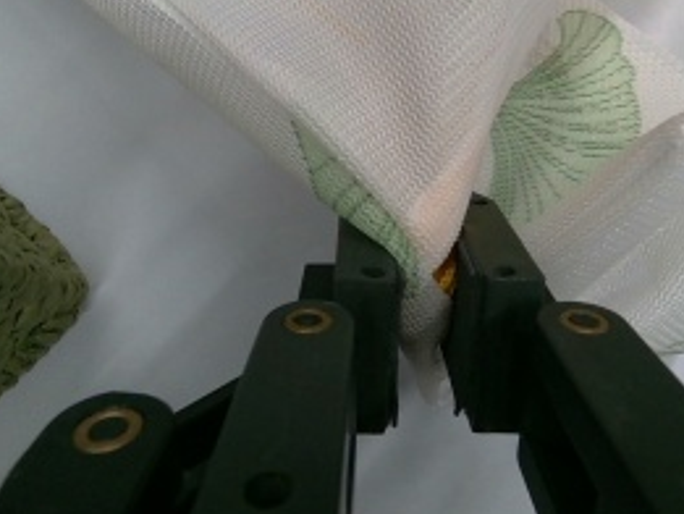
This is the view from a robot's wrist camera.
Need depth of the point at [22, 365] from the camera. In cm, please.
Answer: 11.2 centimeters.
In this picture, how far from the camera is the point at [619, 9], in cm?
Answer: 13.6 centimeters.
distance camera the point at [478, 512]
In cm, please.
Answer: 12.0 centimeters.
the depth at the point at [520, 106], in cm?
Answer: 11.0 centimeters.
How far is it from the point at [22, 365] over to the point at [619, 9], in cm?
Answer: 15.6 centimeters.
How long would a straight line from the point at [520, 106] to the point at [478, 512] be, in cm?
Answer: 8.5 centimeters.
